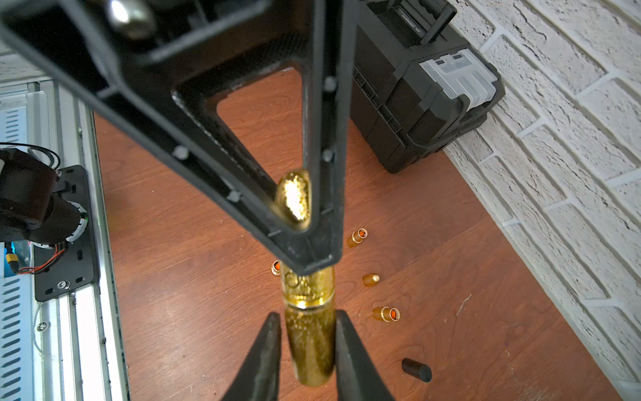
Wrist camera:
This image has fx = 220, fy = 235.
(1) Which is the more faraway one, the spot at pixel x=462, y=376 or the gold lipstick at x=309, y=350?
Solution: The spot at pixel x=462, y=376 is further.
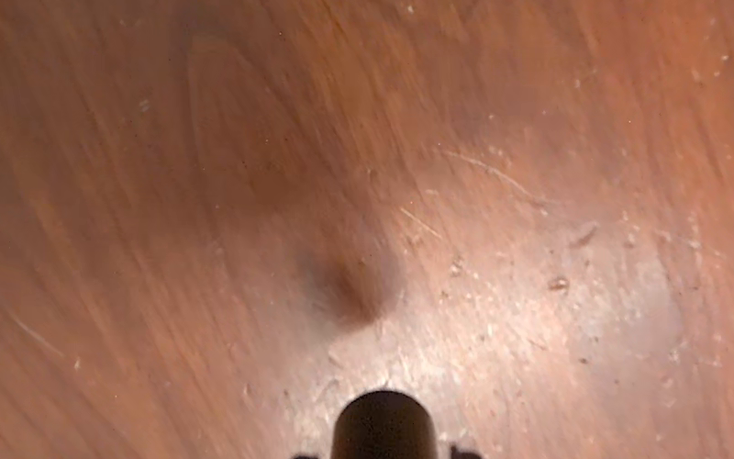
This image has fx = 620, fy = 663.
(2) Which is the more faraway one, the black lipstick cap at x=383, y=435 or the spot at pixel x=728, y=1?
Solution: The spot at pixel x=728, y=1 is further.
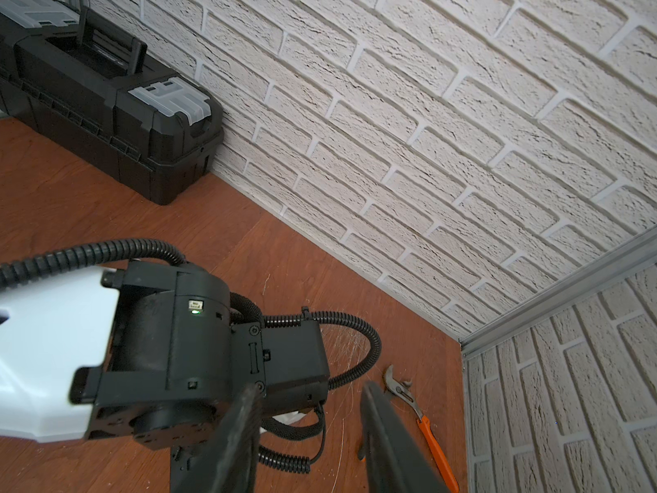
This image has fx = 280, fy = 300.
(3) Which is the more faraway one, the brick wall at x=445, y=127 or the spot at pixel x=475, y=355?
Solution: The spot at pixel x=475, y=355 is further.
